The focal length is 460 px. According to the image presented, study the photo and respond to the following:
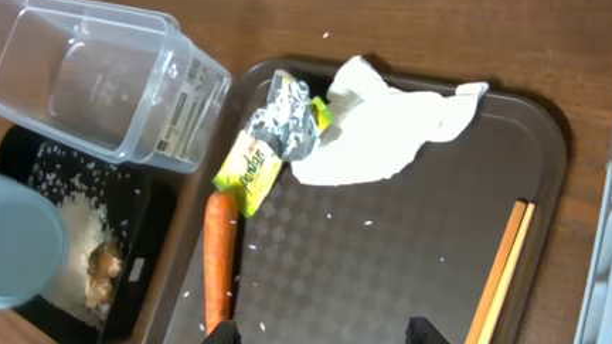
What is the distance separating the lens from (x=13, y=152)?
0.577 metres

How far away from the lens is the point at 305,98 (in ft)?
1.206

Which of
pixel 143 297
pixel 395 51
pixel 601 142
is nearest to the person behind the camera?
pixel 601 142

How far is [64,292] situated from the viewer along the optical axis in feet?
1.688

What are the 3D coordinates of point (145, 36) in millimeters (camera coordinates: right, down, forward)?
(-161, -137, 475)

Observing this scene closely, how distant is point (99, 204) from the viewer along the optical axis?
20.45 inches

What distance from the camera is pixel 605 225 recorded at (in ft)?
0.824

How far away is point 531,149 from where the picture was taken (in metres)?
0.317

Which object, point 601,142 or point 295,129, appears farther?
point 295,129

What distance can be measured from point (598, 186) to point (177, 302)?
14.30 inches

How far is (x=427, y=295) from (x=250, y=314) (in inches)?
6.13

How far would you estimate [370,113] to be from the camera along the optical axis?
365 millimetres

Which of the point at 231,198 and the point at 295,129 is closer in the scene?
the point at 295,129

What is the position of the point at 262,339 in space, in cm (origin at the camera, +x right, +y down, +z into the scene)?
(-3.6, 14.1, 38.5)

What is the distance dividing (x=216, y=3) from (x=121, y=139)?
183 millimetres

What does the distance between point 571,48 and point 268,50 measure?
266 millimetres

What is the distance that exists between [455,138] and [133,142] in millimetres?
254

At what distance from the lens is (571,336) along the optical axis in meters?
0.281

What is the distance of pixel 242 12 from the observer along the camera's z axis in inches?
19.20

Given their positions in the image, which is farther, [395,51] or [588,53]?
[395,51]

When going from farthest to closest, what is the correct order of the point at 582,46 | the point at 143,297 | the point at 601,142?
the point at 143,297 → the point at 582,46 → the point at 601,142

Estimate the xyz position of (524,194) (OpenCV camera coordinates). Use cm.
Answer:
(15.4, 1.6, 31.3)

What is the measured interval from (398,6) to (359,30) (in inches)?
1.56
